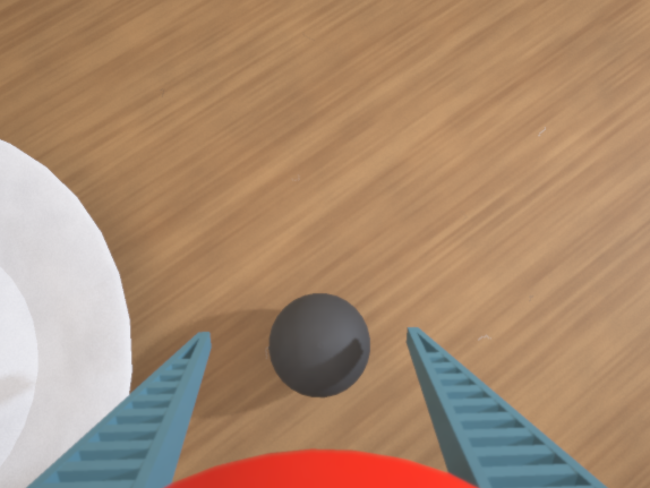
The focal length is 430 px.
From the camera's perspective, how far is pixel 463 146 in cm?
21.1

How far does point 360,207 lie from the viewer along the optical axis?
8.02 inches

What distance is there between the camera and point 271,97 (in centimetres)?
21.3

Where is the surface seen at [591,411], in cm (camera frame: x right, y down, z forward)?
(11.5, 7.2, 18.8)

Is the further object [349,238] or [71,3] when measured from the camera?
[71,3]

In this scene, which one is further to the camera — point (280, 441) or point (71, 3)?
point (71, 3)

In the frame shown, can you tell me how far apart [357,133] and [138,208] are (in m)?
0.109

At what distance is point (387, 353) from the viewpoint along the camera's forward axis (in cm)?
19.1

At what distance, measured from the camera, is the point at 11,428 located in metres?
0.178

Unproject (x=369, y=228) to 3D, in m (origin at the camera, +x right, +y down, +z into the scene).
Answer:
(0.021, -0.007, 0.202)

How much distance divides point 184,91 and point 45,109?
6.7 cm

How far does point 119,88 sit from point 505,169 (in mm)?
192

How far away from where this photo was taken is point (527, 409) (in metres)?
0.188

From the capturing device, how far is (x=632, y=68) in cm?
22.1

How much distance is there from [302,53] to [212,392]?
167 mm

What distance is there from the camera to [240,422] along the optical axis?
0.184 meters

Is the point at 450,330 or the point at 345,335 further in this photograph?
the point at 450,330
